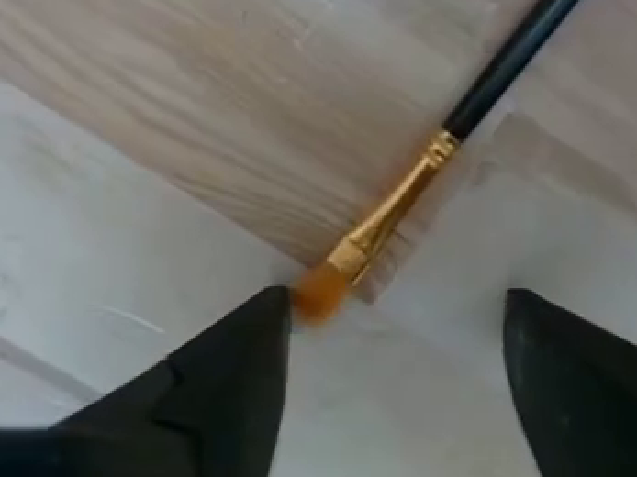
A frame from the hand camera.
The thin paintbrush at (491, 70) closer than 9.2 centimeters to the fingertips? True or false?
True.

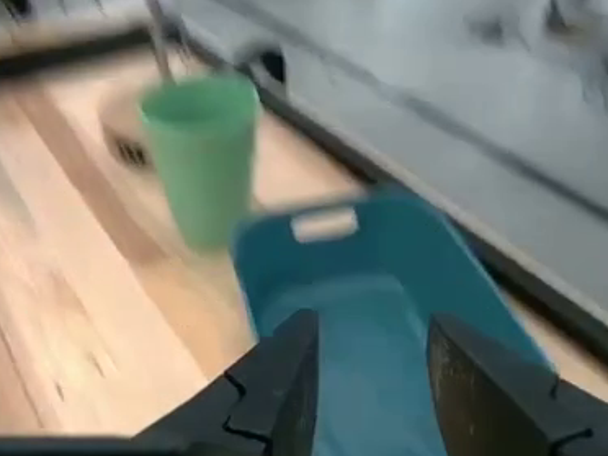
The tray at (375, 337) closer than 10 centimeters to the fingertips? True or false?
False.

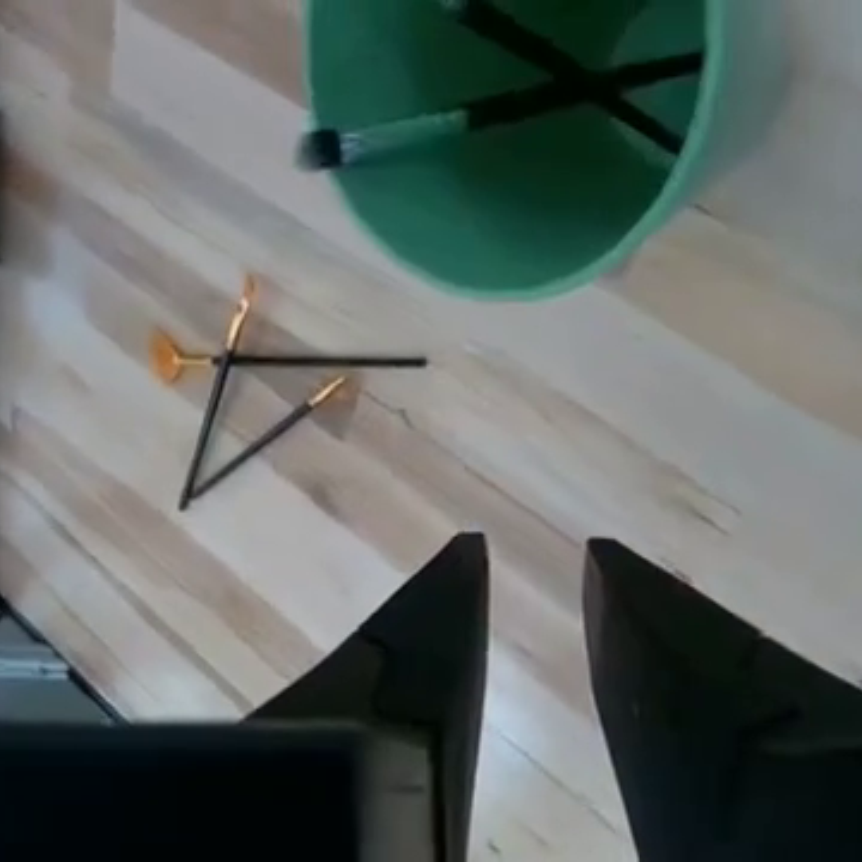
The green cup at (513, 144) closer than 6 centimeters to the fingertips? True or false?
False.

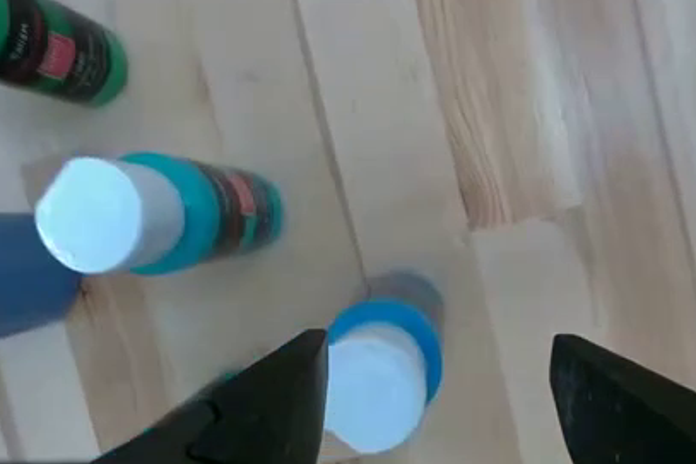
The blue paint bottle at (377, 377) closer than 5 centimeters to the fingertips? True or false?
True.

